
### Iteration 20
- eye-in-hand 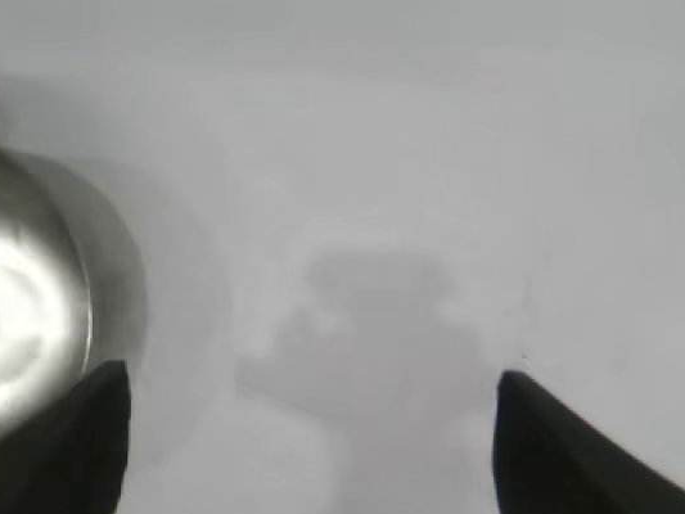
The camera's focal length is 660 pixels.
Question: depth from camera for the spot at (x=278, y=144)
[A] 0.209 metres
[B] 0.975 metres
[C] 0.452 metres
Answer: [C] 0.452 metres

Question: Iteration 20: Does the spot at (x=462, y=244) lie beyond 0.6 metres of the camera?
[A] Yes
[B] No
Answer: [B] No


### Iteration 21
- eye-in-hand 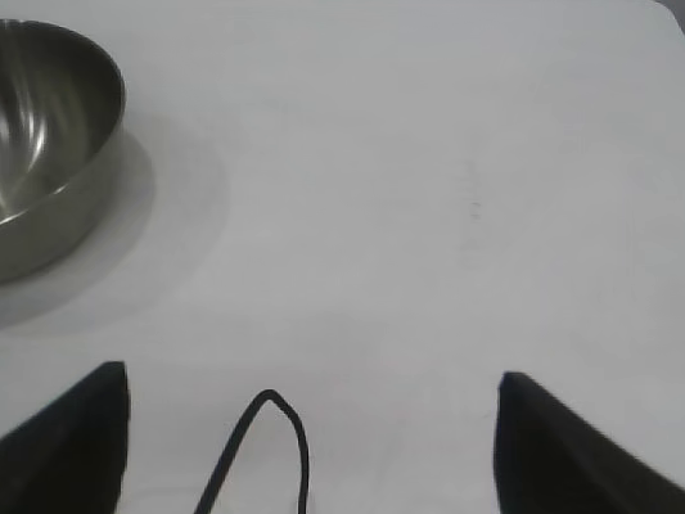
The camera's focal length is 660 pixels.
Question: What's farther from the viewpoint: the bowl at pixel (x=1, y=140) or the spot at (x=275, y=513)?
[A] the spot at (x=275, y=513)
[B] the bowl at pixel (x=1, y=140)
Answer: [B] the bowl at pixel (x=1, y=140)

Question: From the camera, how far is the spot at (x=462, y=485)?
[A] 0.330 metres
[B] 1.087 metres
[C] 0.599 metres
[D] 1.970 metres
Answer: [A] 0.330 metres

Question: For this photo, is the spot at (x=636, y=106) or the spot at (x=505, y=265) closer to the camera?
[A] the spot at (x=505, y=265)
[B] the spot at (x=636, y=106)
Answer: [A] the spot at (x=505, y=265)

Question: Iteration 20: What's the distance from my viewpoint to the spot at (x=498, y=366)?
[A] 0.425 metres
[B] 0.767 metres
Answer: [A] 0.425 metres

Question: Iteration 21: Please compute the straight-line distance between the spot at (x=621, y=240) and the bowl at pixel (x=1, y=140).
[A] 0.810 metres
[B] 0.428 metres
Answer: [B] 0.428 metres

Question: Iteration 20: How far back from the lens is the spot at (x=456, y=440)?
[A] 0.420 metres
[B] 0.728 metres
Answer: [A] 0.420 metres

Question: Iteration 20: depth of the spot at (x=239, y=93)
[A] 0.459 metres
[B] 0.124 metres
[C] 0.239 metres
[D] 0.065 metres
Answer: [A] 0.459 metres

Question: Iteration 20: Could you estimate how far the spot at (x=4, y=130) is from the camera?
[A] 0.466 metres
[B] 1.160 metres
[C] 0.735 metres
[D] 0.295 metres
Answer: [A] 0.466 metres

